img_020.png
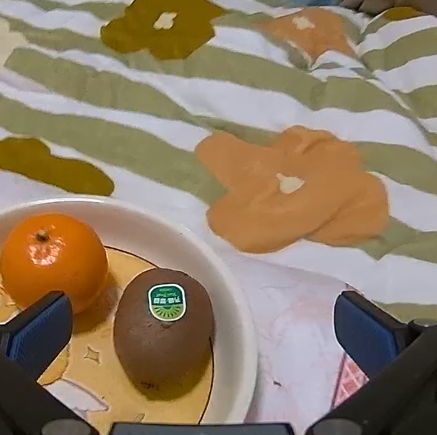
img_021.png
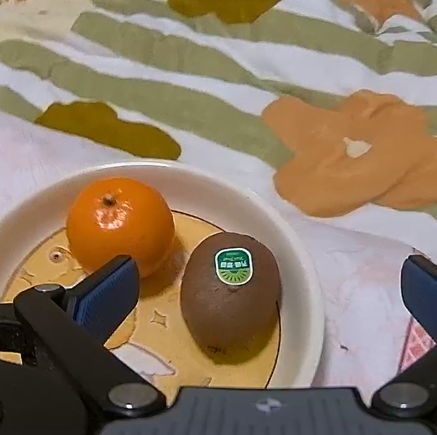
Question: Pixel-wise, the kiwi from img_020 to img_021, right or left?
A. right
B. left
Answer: A. right

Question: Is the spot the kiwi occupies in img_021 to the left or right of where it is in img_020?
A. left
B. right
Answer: B. right

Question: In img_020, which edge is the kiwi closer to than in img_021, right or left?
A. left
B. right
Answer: A. left

